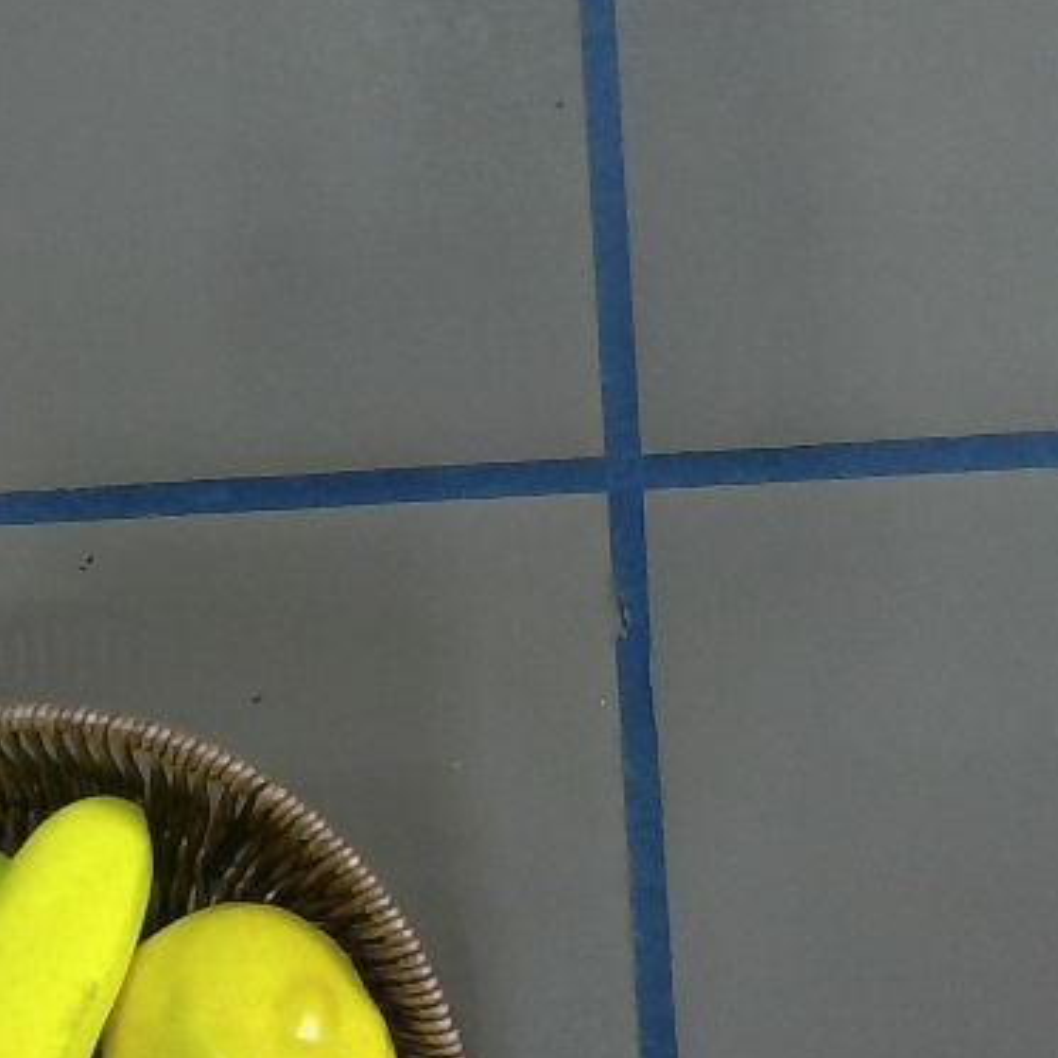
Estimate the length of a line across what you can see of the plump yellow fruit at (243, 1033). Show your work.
Real span ≈ 6.9 cm
Endpoints: (106, 1033), (390, 1033)
Span in the image = 390 - 106 = 284 px
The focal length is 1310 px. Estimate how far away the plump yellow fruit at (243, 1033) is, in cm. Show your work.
Distance = focal length × real span / span in the image = 1310 × 6.9 / 284 = 31.8 cm
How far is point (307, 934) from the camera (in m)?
0.336
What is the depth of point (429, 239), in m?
0.383
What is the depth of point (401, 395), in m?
0.382
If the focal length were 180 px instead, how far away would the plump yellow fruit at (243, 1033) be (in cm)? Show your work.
Distance = focal length × real span / span in the image = 180 × 6.9 / 284 = 4.4 cm
